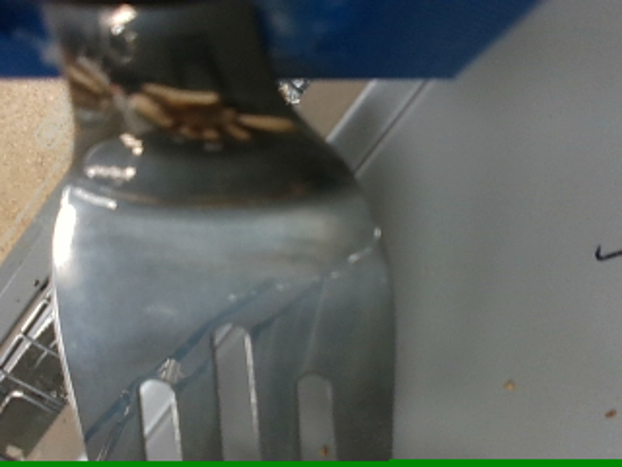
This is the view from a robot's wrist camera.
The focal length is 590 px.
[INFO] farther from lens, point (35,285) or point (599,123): Point (35,285)
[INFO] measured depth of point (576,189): 0.137 m
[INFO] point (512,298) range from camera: 0.142 m
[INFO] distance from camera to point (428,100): 0.126 m
